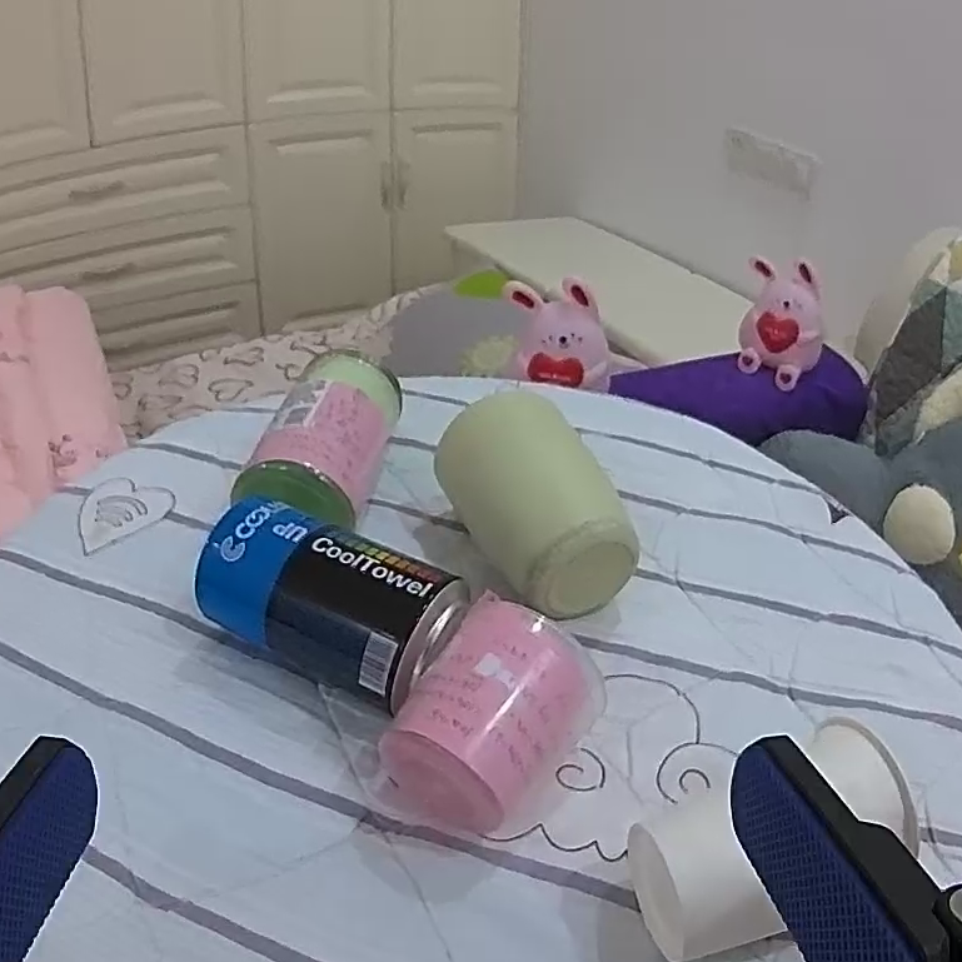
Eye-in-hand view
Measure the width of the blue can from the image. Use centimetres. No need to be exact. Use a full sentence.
For the blue can, the width is 6 centimeters.
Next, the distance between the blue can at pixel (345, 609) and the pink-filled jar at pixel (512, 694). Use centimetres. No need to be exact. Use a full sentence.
Between the blue can at pixel (345, 609) and the pink-filled jar at pixel (512, 694), the distance is 8 centimeters.
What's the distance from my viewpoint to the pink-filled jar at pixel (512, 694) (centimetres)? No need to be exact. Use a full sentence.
The camera sees the pink-filled jar at pixel (512, 694) at a depth of 26 centimeters.
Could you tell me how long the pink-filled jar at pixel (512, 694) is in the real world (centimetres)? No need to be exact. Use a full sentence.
In real life, the pink-filled jar at pixel (512, 694) is about 9 centimeters long.
